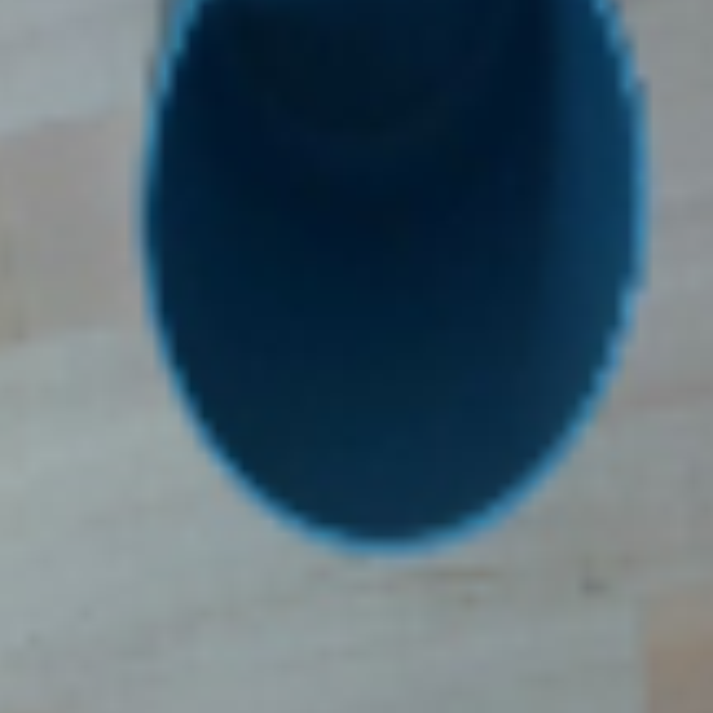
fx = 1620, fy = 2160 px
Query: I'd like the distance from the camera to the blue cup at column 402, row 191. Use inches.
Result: 14 in
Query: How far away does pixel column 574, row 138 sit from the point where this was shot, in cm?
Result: 30 cm
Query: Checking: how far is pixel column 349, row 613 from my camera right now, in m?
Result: 0.39 m
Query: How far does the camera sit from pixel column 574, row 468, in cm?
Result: 38 cm
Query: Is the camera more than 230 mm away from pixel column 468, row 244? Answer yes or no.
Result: yes
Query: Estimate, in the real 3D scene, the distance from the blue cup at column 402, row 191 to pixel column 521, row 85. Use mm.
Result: 30 mm
